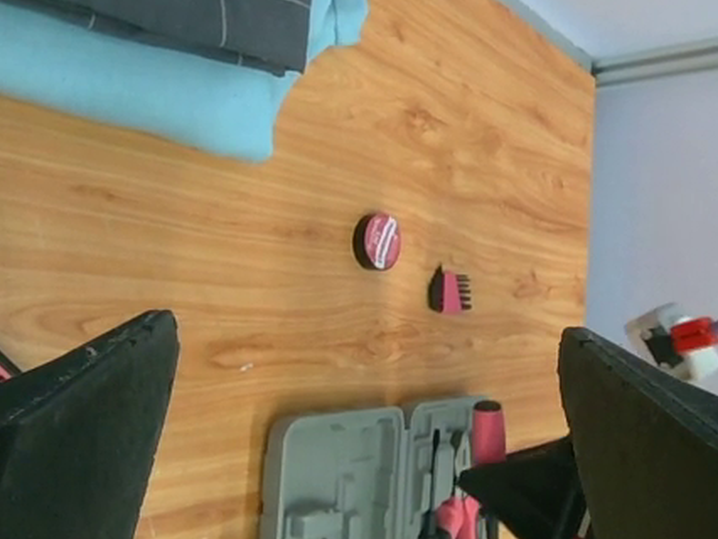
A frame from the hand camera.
Which of point (614, 31) and point (316, 174) is the camera farther from?

Point (614, 31) sits farther back.

Which of point (521, 344) and point (297, 258) is the camera farther from?

Point (521, 344) sits farther back.

distance camera point (491, 334)

Maybe 63.9 centimetres.

How far back from the lens is point (498, 73)?

About 64.1 centimetres from the camera.

What depth would a depth sensor at the camera report for point (472, 147)?

It's roughly 60.7 centimetres from the lens.

In the actual world, point (316, 174) is how far from point (521, 344)?

It comes to 33.6 centimetres.

